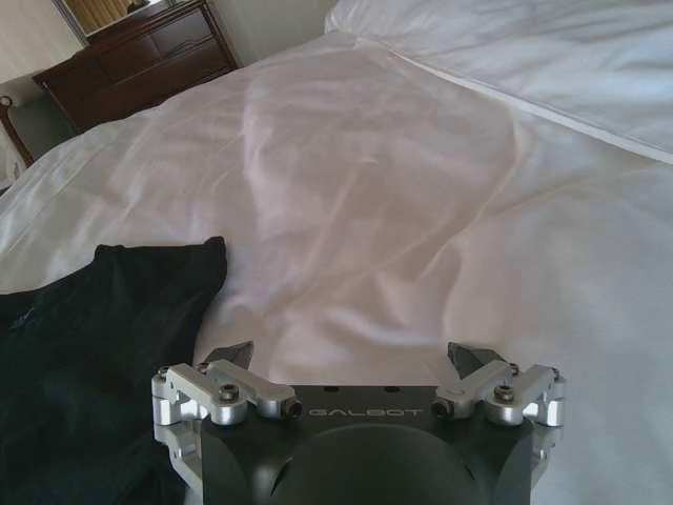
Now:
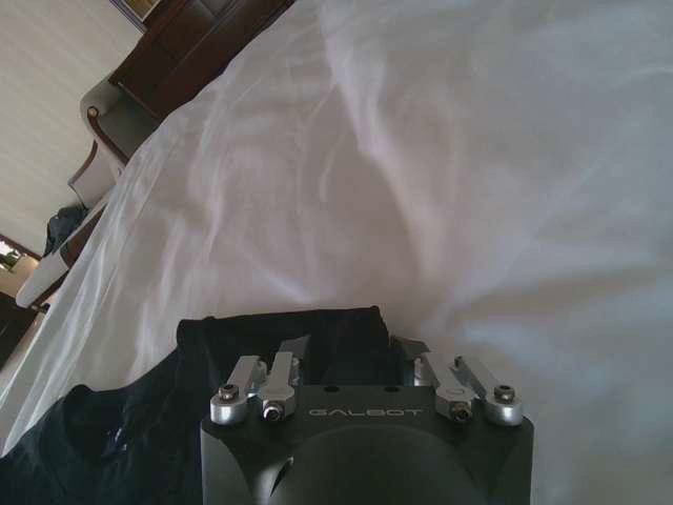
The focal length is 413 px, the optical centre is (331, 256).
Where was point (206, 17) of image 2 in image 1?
[153, 53]
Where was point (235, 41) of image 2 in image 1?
[174, 82]
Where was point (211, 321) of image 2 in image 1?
[121, 249]
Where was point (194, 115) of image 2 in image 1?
[124, 131]
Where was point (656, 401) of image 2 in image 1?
[316, 265]
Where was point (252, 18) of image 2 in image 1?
[196, 68]
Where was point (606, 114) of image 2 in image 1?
[348, 172]
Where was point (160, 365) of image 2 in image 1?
[74, 272]
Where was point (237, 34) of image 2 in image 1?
[178, 77]
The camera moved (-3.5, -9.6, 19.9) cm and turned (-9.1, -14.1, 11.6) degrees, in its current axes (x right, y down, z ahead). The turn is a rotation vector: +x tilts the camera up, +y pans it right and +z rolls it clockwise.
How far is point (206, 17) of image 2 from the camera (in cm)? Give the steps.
In image 1: (153, 53)
Lens distortion: small
With the camera's turn undone = (153, 53) rotated by (9.1, 14.1, -11.6) degrees = (211, 18)
Parallax in x = 211 − 206 = 5 px, too small to triangulate
Depth ≈ 236.9 cm
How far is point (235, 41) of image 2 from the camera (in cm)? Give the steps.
In image 1: (174, 82)
Lens distortion: small
With the camera's turn undone = (174, 82) rotated by (9.1, 14.1, -11.6) degrees = (237, 41)
Parallax in x = 237 − 235 = 2 px, too small to triangulate
Depth ≈ 245.5 cm
